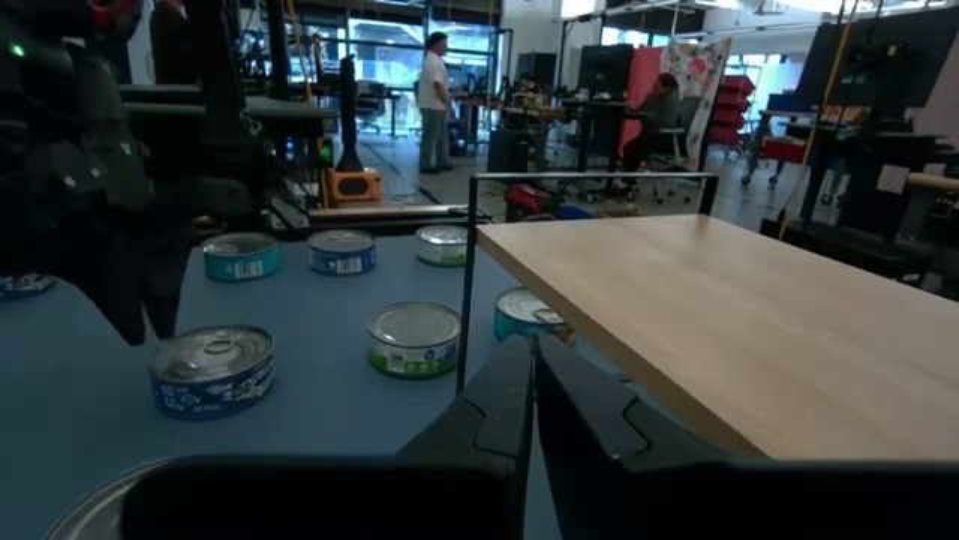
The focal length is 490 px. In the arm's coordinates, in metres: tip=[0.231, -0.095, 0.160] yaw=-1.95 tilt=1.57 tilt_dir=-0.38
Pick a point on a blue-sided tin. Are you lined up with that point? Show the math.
Blue-sided tin: pixel (212, 368)
Spot straight below the gripper: (519, 462)
Gap right in the picture ≈ -0.199 m
Gap up in the picture ≈ 0.210 m
Picture right, in the arm's axes = (cos(yaw), sin(yaw)) = (cos(-1.95), sin(-1.95)) = (-0.370, -0.929)
Picture up, in the arm's axes = (-sin(yaw), cos(yaw)) = (0.929, -0.370)
Move = gap right × picture right + gap up × picture up = -0.199 × (-0.370, -0.929) + 0.210 × (0.929, -0.370) = (0.269, 0.107) m
Goal = tip + move = (0.231, -0.095) + (0.269, 0.107) = (0.500, 0.012) m
Length of the move = √(0.269² + 0.107²) = 0.289 m
Lined up (within 0.02 m)? 0.289 ≥ 0.02, so no
